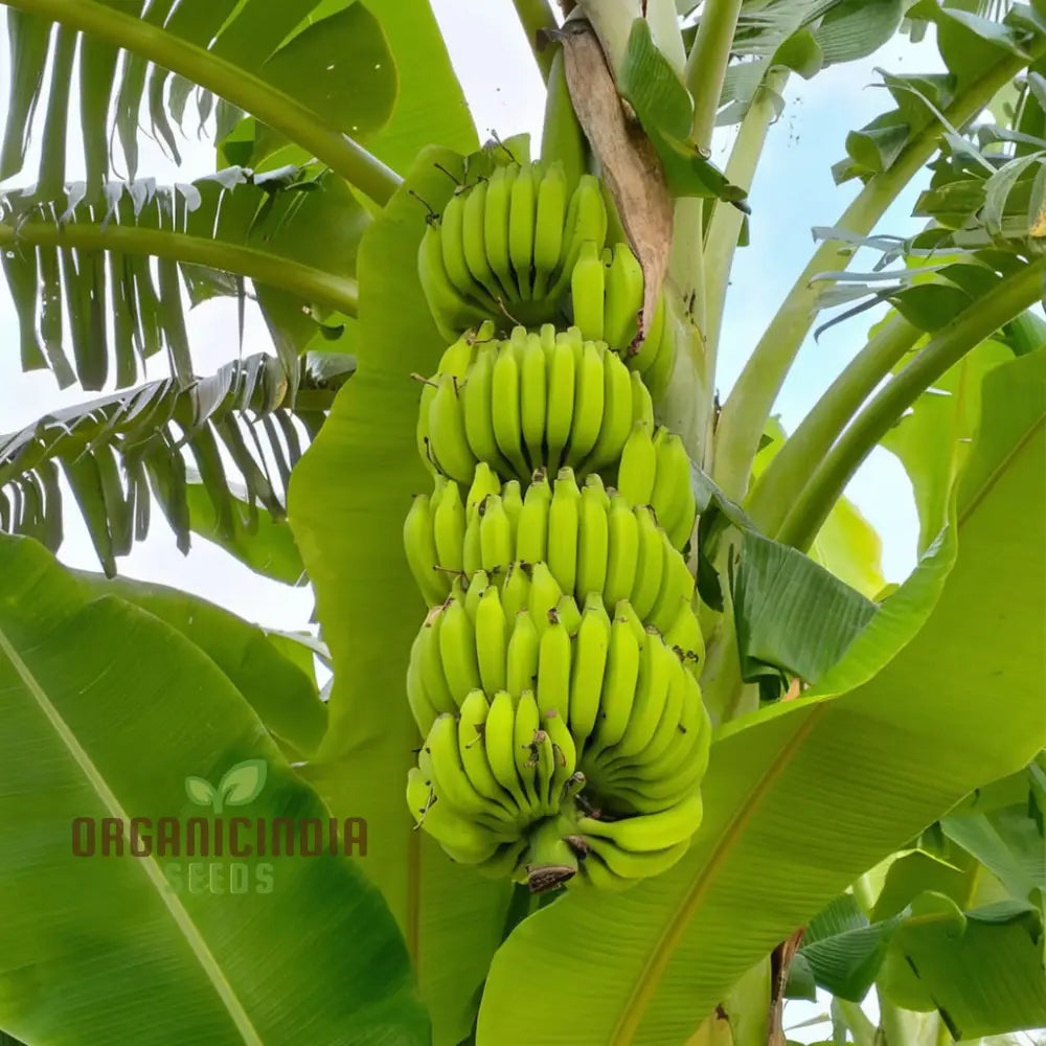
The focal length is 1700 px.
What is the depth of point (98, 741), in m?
2.098
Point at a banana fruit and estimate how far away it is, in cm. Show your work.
Pixel: (549, 549)
Edges: (528, 162), (570, 884)
Size in the image = sqrt((570 - 528)^2 + (884 - 162)^2) = 723 px
True size ≈ 78.9 cm
Distance from the camera = focal length * true size / size in the image = 1700 * 78.9 / 723 = 185.5 cm
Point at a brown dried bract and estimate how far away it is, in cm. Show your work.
Pixel: (620, 157)
Edges: (573, 22), (652, 317)
Size in the image = sqrt((652 - 573)^2 + (317 - 22)^2) = 305 px
True size ≈ 39.1 cm
Distance from the camera = focal length * true size / size in the image = 1700 * 39.1 / 305 = 217.9 cm
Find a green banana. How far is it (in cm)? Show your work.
Pixel: (523, 226)
Edges: (520, 297), (526, 163)
Size in the image = sqrt((526 - 520)^2 + (297 - 163)^2) = 134 px
True size ≈ 16.4 cm
Distance from the camera = focal length * true size / size in the image = 1700 * 16.4 / 134 = 208.1 cm
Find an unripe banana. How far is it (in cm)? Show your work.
Pixel: (588, 667)
Edges: (580, 747), (596, 593)
Size in the image = sqrt((596 - 580)^2 + (747 - 593)^2) = 155 px
True size ≈ 15.9 cm
Distance from the camera = focal length * true size / size in the image = 1700 * 15.9 / 155 = 174.4 cm
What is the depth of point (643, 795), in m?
1.812
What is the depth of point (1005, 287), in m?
2.365
